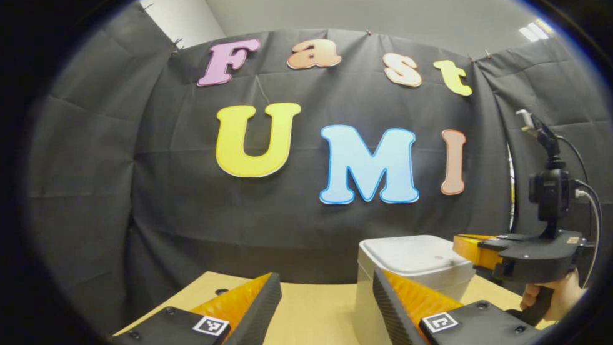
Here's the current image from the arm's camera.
Question: What's the distance to the point at (321, 257) from the camera position? Give it in mm. Digits only.
Answer: 739

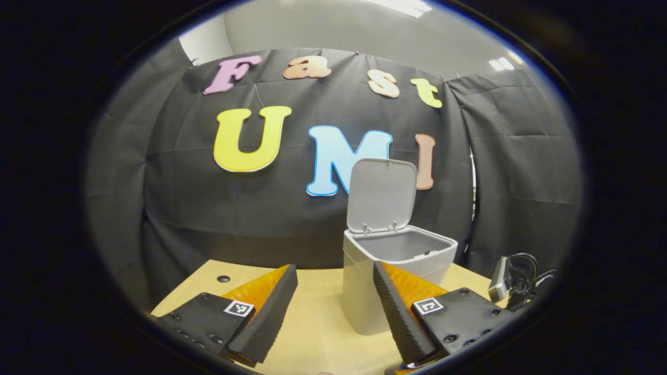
Question: What's the distance to the point at (212, 172) from the camera position? Give it in mm. Digits only.
Answer: 650

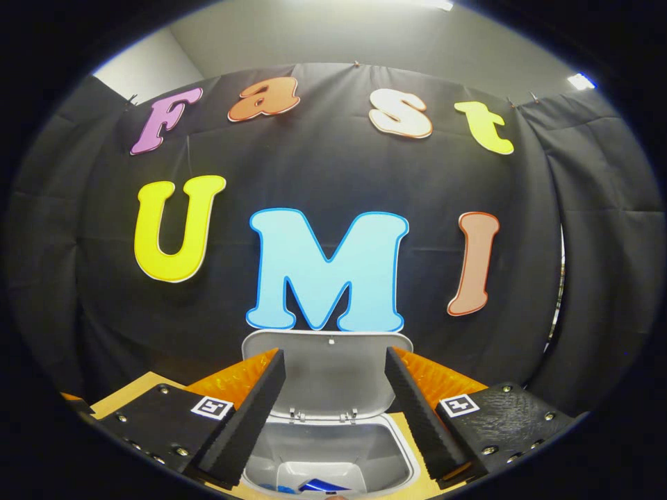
Question: What's the distance to the point at (477, 112) from the camera position? Give it in mm. Digits only.
Answer: 457

